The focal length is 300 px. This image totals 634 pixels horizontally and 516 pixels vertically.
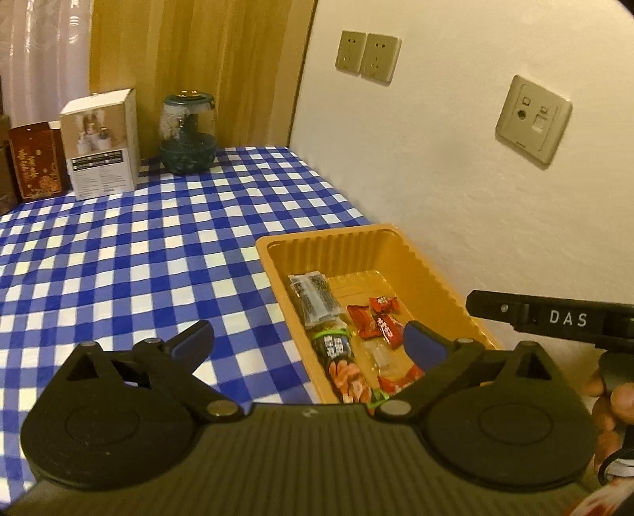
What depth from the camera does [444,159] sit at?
38.2cm

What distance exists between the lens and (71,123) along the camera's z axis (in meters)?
0.355

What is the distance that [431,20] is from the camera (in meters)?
0.320

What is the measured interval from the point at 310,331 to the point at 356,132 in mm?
390

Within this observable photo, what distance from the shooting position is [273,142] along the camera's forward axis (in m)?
0.749

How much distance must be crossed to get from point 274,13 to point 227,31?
0.388ft

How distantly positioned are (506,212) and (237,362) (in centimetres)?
36.5

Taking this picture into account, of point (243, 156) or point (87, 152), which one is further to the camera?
point (243, 156)

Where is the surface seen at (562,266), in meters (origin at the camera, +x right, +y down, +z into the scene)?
(0.298, 0.018, 0.253)

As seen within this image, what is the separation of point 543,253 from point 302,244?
1.006 feet

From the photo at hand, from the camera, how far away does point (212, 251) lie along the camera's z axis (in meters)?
0.413

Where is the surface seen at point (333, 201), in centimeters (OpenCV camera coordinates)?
(5.0, -9.7, 58.0)

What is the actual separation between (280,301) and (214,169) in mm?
431

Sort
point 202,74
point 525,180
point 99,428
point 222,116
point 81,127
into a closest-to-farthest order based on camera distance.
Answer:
point 99,428
point 525,180
point 81,127
point 202,74
point 222,116

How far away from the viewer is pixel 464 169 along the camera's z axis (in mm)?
356

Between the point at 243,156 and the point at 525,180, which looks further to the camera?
the point at 243,156

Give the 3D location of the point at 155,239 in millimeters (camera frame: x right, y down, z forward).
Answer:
(-234, -17, 409)

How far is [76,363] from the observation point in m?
0.066

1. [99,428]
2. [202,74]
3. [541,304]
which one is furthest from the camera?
[202,74]

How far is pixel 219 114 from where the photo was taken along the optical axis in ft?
2.058

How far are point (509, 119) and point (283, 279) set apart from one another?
0.355m

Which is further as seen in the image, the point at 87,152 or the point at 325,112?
the point at 325,112

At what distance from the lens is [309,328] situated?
33.3 centimetres
